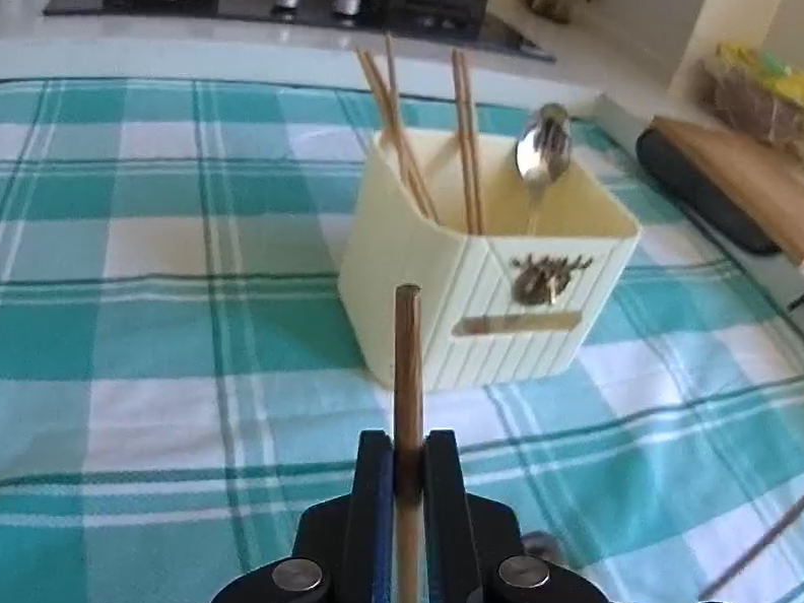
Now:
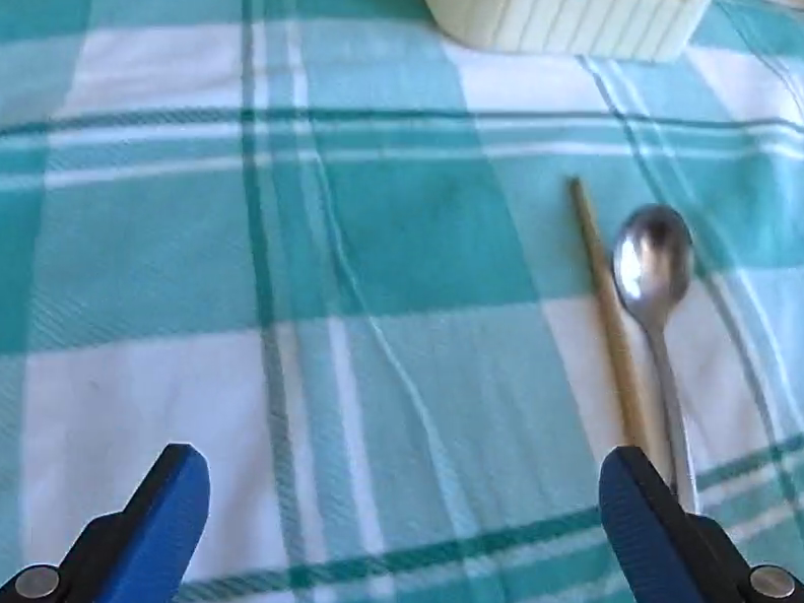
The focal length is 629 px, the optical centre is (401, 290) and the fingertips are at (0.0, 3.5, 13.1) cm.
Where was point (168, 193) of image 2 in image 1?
[179, 537]
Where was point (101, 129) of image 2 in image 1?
[120, 483]
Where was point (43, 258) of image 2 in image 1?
[92, 583]
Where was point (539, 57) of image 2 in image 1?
[451, 393]
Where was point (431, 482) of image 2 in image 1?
out of view
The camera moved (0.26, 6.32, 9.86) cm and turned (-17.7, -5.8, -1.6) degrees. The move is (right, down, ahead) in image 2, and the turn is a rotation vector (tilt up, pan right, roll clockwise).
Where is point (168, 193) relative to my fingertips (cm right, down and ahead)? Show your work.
Match in image 1: (179, 537)
Lens distortion: too large to triangulate
Depth ≈ 21.5 cm
Right of the camera ≈ -8.5 cm
Down from the camera ≈ -3.5 cm
Offset = (right, down, depth) − fingertips = (-8.5, -3.5, 21.5) − (0.0, 3.5, 13.1) = (-8.5, -7.0, 8.4) cm
Would closing now pinch that exact spot? no
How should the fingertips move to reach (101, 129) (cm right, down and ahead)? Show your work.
Match in image 1: (120, 483)
Lens distortion: too large to triangulate
Depth ≈ 22.5 cm
Right of the camera ≈ -12.0 cm
Down from the camera ≈ -6.4 cm
Offset = (right, down, depth) − fingertips = (-12.0, -6.4, 22.5) − (0.0, 3.5, 13.1) = (-12.0, -9.9, 9.4) cm
Would closing now pinch that exact spot? no
